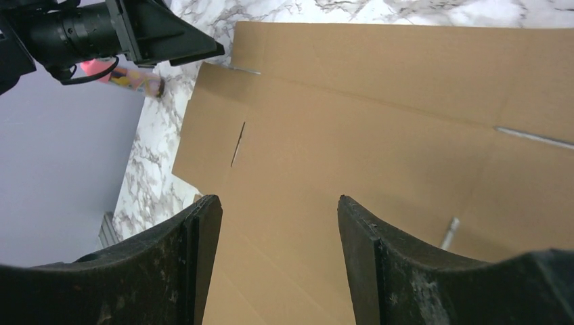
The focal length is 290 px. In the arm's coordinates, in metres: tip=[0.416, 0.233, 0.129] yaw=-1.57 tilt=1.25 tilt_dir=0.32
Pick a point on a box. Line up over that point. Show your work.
Box: pixel (409, 118)
Spot straight below the gripper: (382, 213)
Error right in the picture ~ 0.030 m
Error up in the picture ~ 0.070 m
Picture right, in the arm's axes = (cos(yaw), sin(yaw)) = (cos(-1.57), sin(-1.57)) = (0.001, -1.000)
Picture up, in the arm's axes = (-sin(yaw), cos(yaw)) = (1.000, 0.001)
Move = error right * picture right + error up * picture up = 0.030 * (0.001, -1.000) + 0.070 * (1.000, 0.001) = (0.070, -0.030) m
Goal = tip + move = (0.416, 0.233) + (0.070, -0.030) = (0.486, 0.203) m
Distance to move = sqrt(0.070**2 + (-0.030)**2) = 0.076 m
Lined up to begin with (within 0.02 m)? 0.076 >= 0.02, so no
